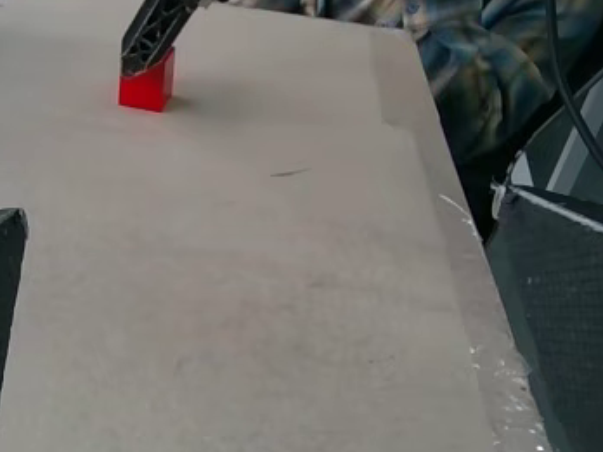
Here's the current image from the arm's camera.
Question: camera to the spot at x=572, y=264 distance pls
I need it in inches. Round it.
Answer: It's 3 inches away.

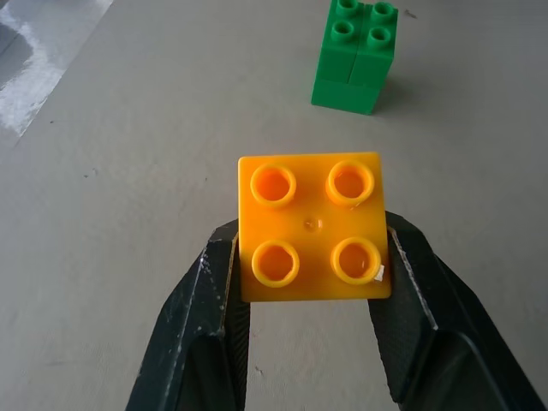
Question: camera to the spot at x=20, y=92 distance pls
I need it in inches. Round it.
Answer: It's 6 inches away.

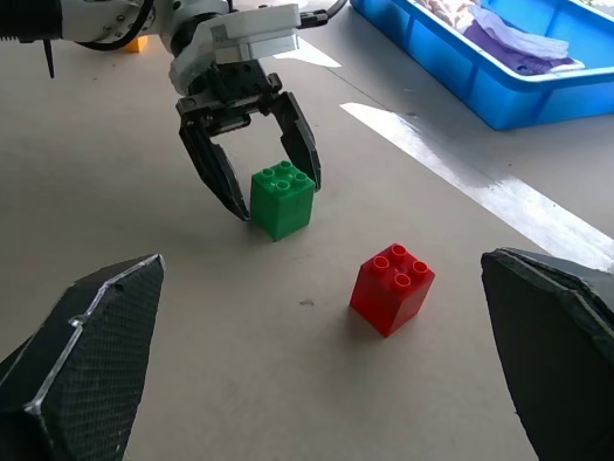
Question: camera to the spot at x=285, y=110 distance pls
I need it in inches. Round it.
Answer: It's 12 inches away.

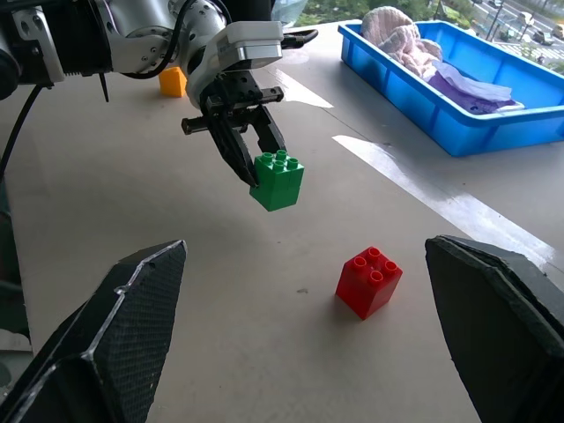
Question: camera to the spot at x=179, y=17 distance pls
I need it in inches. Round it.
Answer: It's 11 inches away.

